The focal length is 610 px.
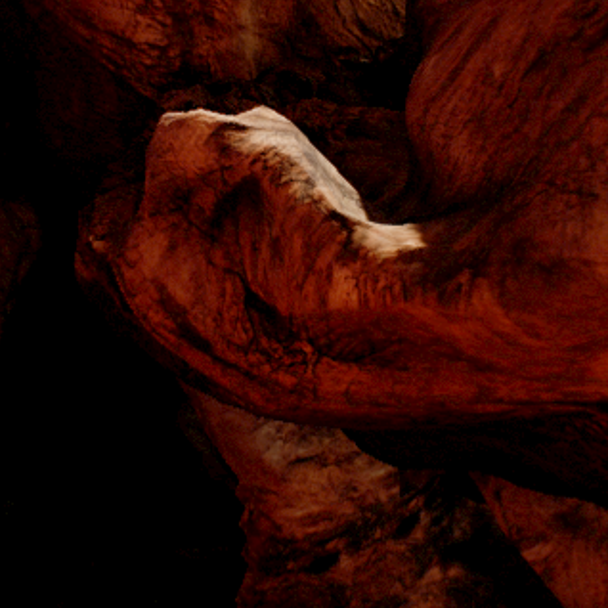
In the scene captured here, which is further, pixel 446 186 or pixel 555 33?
pixel 446 186

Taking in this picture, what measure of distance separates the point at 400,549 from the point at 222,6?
11.4m

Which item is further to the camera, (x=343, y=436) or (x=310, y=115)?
(x=343, y=436)

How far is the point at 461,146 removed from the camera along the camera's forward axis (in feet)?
16.4

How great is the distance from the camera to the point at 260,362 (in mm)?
6513

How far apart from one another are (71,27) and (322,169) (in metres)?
9.89

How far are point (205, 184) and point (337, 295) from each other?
6.29ft

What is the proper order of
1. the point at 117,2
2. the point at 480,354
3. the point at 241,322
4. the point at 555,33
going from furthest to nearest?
the point at 117,2
the point at 241,322
the point at 480,354
the point at 555,33

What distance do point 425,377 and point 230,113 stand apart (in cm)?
549

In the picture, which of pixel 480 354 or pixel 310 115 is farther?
pixel 310 115

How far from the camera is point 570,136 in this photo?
13.2 ft

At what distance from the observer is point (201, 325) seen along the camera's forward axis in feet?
22.4

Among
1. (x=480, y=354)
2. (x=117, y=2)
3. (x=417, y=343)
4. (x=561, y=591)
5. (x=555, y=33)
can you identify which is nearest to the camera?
(x=555, y=33)

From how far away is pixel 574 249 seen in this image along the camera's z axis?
3698 millimetres

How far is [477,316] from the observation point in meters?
4.35

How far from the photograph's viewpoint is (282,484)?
12139 mm

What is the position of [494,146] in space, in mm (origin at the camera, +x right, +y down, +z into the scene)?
(1468, -1239, 4664)

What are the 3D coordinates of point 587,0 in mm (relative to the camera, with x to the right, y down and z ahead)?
(2057, -2196, 4199)

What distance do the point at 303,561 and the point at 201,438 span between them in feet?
33.5

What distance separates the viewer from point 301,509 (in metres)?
12.2

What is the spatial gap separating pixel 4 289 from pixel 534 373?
13.2 meters

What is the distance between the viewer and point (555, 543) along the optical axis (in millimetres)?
11329

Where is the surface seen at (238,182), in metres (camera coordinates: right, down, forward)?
(-0.63, -1.16, 5.65)
